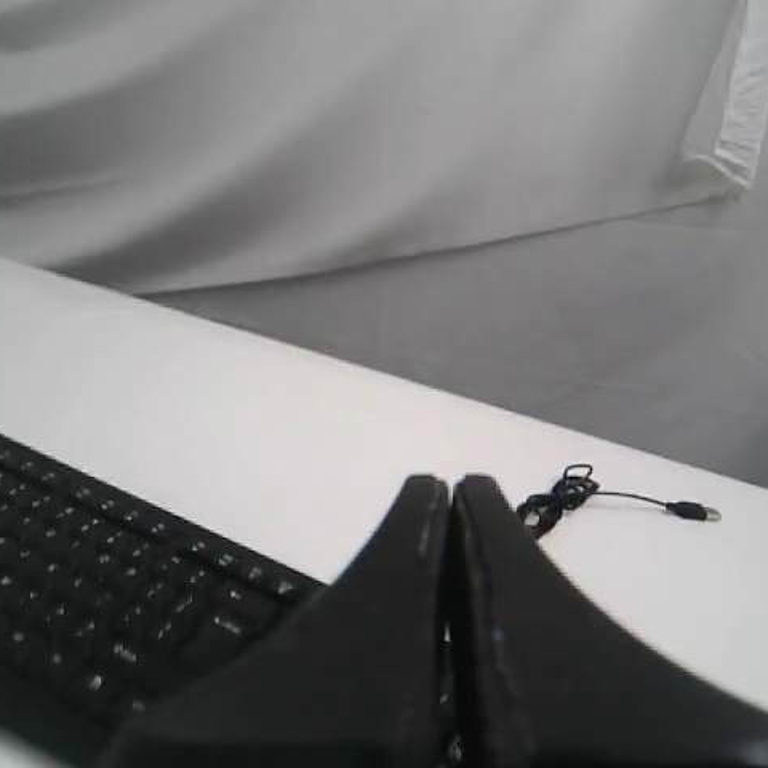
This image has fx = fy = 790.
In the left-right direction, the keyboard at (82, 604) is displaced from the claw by 7 inches to the left.
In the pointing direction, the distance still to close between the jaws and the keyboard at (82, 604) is 9 inches.
